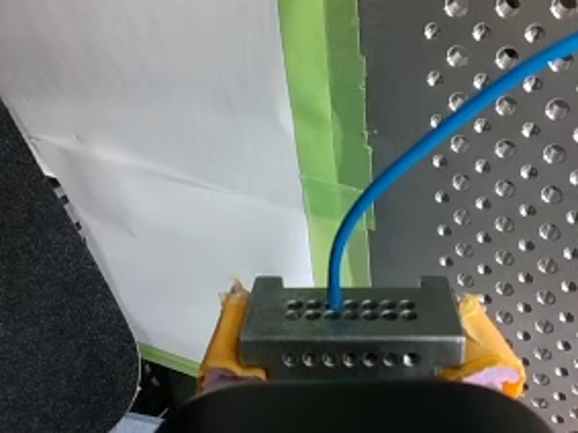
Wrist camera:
From the camera's point of view, which is nearer: the spot at <170, 39> or the spot at <1, 229>? -> Going with the spot at <170, 39>.
Checking: how far is the spot at <362, 113> from my camera right now, in centimetres? -> The depth is 28.7 centimetres.
Need depth of the spot at <266, 97> from the camera. Answer in centimetres. -> Roughly 31.6 centimetres from the viewpoint.
how far is the spot at <266, 97> from the spot at <362, 113> in real life
Answer in centimetres. -> Roughly 5.6 centimetres.
